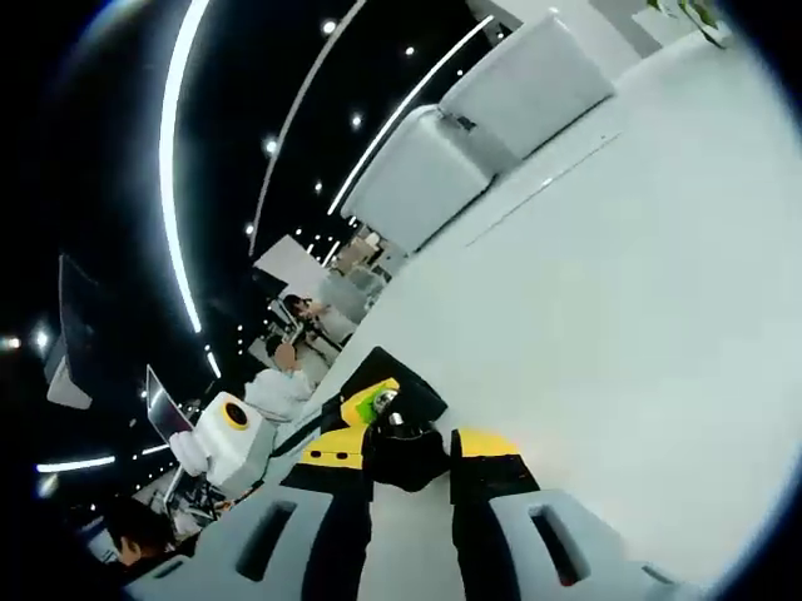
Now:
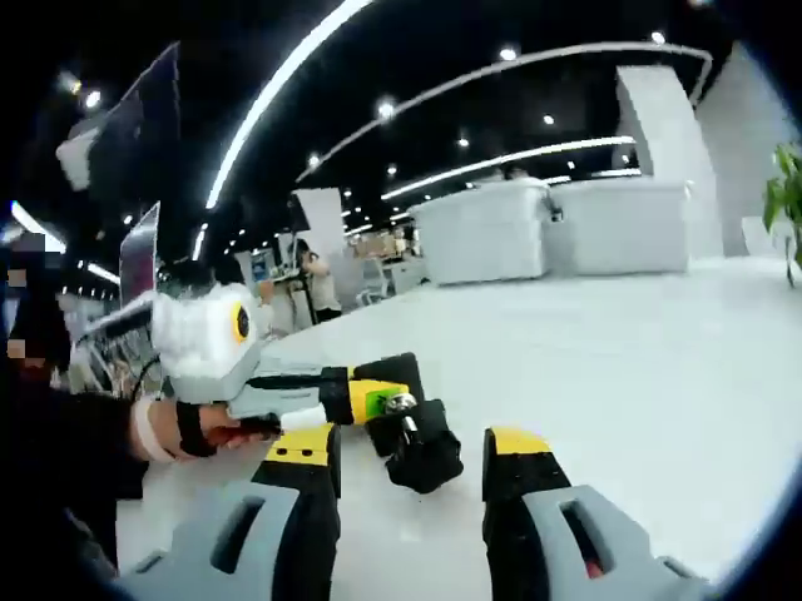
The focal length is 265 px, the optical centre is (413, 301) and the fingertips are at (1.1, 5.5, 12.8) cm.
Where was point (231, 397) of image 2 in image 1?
[261, 475]
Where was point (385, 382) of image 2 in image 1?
[371, 387]
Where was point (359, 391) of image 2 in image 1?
[349, 408]
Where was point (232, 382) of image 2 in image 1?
[255, 463]
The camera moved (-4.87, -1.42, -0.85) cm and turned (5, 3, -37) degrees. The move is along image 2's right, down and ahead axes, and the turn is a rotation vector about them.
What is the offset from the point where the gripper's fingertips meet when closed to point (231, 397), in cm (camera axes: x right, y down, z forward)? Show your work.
Match in image 1: (261, 475)
Lens distortion: too large to triangulate
Estimated depth ≈ 14.1 cm
Right of the camera ≈ -12.5 cm
Down from the camera ≈ 6.6 cm
Offset = (right, down, depth) − fingertips = (-12.5, 6.6, 14.1) − (1.1, 5.5, 12.8) = (-13.6, 1.1, 1.3) cm
Between the fingers? no
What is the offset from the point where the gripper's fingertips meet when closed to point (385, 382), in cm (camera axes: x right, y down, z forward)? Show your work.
Match in image 1: (371, 387)
Lens distortion: small
With the camera's turn undone = (371, 387) rotated by (-5, -3, 37) degrees = (304, 364)
Disparity in x = 304 − 385 = -81 px
Pixels from centre = 304 − 413 = -109 px
Depth = (focal length × move right − pixels from centre × move ahead) / disparity = (265 × (-4.87) − (-109) × (-0.85)) / (-81) = (-1290.55 − 92.65) / (-81) = -1383.2 / (-81) = 17.1 cm
Right of the camera ≈ -1.9 cm
Down from the camera ≈ 5.4 cm
Offset = (right, down, depth) − fingertips = (-1.9, 5.4, 17.1) − (1.1, 5.5, 12.8) = (-3.0, -0.1, 4.3) cm
Between the fingers? no
